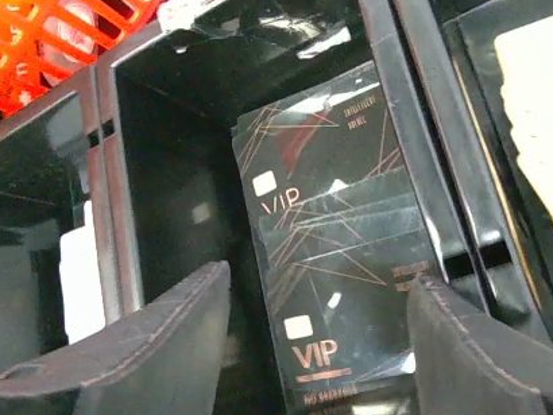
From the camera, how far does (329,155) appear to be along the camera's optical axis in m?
0.233

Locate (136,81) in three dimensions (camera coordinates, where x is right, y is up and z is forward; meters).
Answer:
(-0.056, 0.051, 0.221)

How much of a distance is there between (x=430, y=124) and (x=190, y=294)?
0.076 meters

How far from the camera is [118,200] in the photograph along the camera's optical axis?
7.86 inches

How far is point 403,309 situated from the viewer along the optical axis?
0.664ft

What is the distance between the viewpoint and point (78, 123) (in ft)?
0.810

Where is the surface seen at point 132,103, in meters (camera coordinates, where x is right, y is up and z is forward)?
(-0.057, 0.041, 0.216)

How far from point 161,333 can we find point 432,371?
0.059 meters

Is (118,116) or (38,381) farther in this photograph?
(118,116)

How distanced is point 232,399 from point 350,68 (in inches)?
5.75

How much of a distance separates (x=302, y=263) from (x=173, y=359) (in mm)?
135

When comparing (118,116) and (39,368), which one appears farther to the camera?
(118,116)

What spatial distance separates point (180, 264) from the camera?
0.207 metres

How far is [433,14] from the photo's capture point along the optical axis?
0.143 meters

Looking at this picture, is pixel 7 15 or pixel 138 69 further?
pixel 7 15

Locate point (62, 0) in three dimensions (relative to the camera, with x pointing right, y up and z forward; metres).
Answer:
(-0.112, 0.109, 0.290)

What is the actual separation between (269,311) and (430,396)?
0.417 feet

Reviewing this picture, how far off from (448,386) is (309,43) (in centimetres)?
15.7

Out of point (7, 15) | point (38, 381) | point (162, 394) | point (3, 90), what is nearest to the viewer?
point (38, 381)

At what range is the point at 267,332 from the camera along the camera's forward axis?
0.233 metres

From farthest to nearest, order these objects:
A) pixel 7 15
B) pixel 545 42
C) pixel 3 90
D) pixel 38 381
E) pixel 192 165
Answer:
pixel 3 90, pixel 7 15, pixel 192 165, pixel 545 42, pixel 38 381

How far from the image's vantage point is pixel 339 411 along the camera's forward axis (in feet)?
0.696

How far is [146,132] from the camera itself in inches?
8.58
